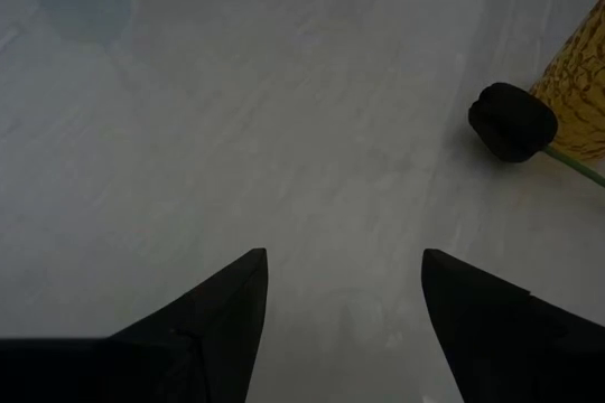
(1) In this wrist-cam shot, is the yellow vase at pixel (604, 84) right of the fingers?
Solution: Yes.
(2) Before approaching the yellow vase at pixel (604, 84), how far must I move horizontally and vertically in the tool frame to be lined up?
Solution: Right by 12.5 cm; up by 5.1 cm.
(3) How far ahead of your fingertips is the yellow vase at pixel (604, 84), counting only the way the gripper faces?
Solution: Approx. 8.0 cm.
